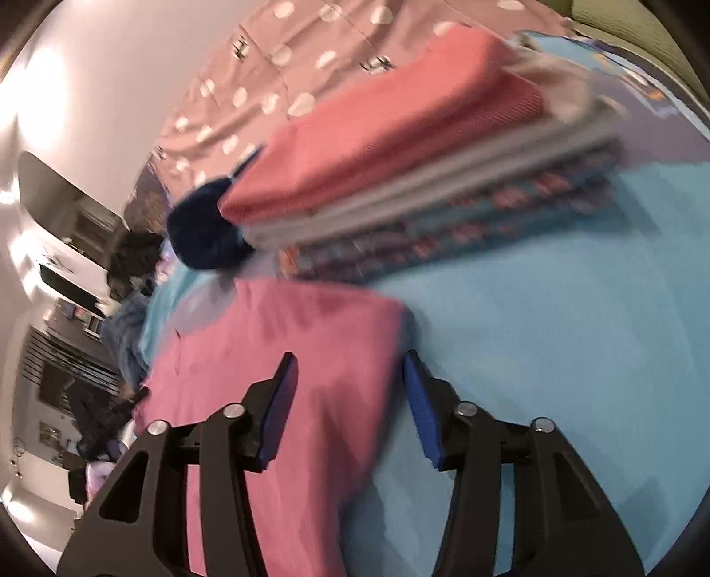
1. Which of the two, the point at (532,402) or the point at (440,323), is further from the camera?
the point at (440,323)
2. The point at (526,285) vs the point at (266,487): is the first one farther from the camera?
no
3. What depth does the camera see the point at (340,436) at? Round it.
11 cm
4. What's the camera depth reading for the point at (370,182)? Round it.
12 cm
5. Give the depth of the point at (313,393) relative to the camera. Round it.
13 cm
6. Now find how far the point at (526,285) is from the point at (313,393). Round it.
11 cm
